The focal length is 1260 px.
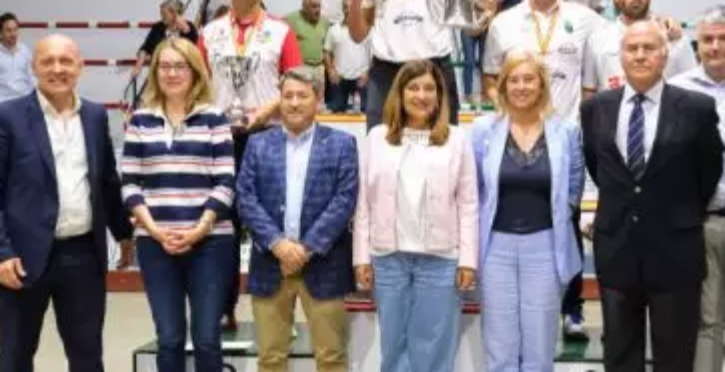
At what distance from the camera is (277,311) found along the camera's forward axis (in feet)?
15.4

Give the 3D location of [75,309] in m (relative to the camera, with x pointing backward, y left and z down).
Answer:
(-4.52, 1.02, 0.44)

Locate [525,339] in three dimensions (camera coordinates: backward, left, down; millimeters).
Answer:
(-4622, -601, 564)

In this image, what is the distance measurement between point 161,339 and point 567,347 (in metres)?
1.63

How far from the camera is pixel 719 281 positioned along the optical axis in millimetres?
4628

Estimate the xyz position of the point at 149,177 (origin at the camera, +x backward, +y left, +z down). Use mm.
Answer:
(-4613, 775, -33)

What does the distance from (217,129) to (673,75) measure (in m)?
2.01

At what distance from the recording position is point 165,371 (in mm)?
4709

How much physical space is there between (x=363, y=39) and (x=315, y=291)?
1.07m

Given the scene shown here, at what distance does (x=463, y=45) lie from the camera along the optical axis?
41.7ft

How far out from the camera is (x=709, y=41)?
15.2ft

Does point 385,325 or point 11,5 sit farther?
point 11,5

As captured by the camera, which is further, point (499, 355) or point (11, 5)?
point (11, 5)

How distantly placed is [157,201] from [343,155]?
0.69 meters

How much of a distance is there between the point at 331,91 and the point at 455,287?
25.2 ft

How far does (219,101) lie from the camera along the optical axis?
503 cm

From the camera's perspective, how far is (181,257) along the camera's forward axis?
461cm

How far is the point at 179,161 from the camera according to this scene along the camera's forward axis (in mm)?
4580

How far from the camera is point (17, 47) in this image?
40.9 feet

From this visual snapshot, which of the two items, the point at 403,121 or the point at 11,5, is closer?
the point at 403,121

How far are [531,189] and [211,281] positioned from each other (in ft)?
3.98
